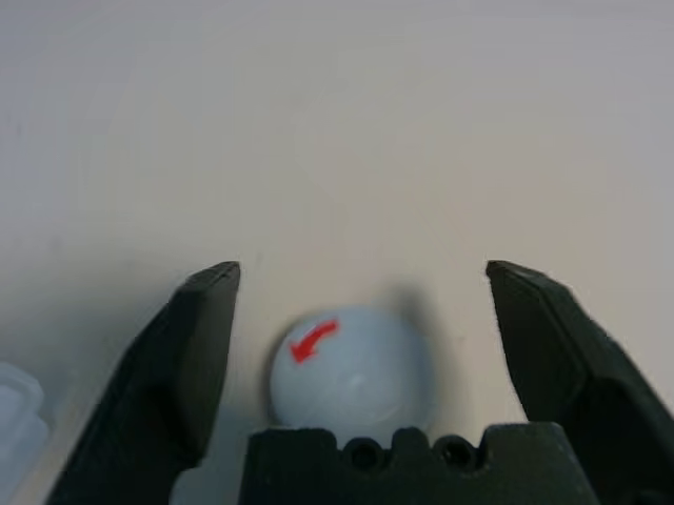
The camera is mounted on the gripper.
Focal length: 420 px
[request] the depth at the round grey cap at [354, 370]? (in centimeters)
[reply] about 13.7 cm
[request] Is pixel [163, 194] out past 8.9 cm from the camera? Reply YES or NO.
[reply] YES
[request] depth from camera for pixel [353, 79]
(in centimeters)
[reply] about 25.9 cm
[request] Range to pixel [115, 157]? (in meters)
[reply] about 0.206 m
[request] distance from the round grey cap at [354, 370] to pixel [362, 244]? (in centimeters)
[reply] about 6.0 cm
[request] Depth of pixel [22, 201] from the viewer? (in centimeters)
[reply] about 18.5 cm
